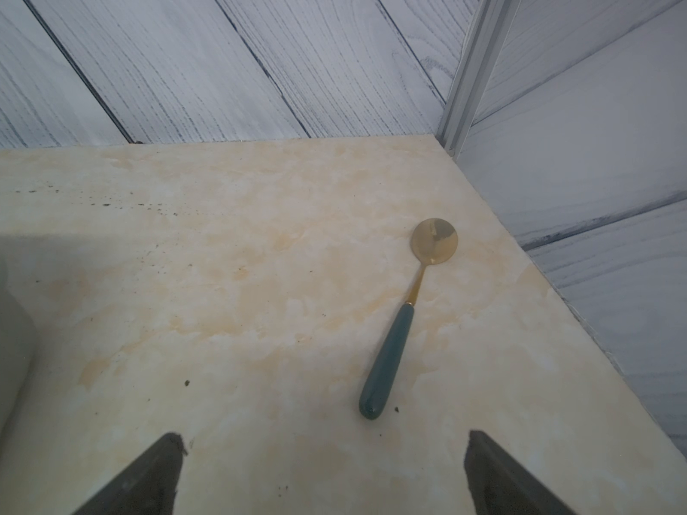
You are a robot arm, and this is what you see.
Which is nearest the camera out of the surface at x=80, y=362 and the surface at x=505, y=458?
The closer one is the surface at x=505, y=458.
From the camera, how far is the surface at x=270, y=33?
Around 329 millimetres.
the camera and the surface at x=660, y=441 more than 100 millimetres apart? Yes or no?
Yes.
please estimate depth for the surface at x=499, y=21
It's 343 millimetres away.
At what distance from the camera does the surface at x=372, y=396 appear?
That's 172 millimetres.
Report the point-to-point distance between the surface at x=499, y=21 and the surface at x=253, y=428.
About 442 millimetres.
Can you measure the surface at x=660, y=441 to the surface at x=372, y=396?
About 184 millimetres apart.
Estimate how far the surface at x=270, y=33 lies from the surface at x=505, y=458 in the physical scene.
That's roughly 398 millimetres.
